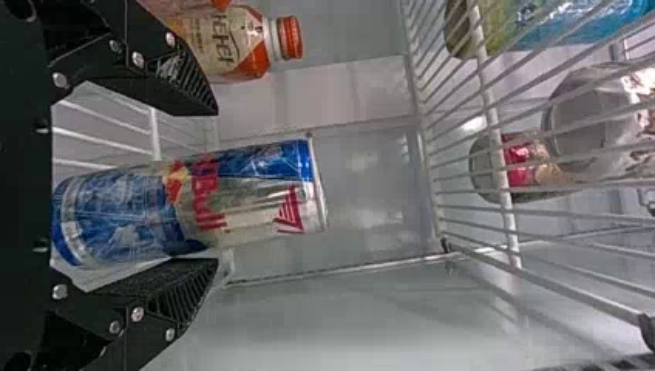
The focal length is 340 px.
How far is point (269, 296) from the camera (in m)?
0.358
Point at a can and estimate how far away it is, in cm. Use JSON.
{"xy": [232, 197], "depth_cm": 15.9}
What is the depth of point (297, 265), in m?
0.447
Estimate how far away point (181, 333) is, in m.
0.130
